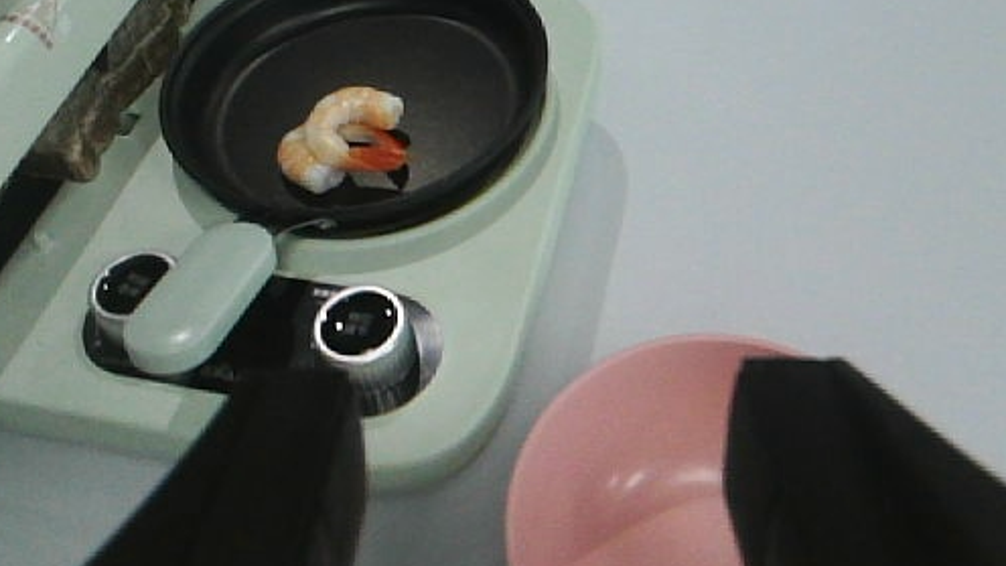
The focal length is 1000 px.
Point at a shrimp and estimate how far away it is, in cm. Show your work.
Position in the image: (343, 138)
Endpoints: (278, 157), (398, 119)
Apparent span = √((398 - 278)² + (157 - 119)²) = 126 px
Real span ≈ 5.2 cm
Depth = focal length · real span / apparent span = 1000 · 5.2 / 126 = 41.3 cm
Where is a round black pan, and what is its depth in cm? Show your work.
Position in the image: (418, 25)
Endpoints: (163, 92), (544, 92)
Apparent span = 544 - 163 = 381 px
Real span ≈ 16.4 cm
Depth = focal length · real span / apparent span = 1000 · 16.4 / 381 = 43.0 cm
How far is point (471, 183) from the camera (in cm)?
39.0
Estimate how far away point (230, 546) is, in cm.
8.0
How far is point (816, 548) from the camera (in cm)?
8.5
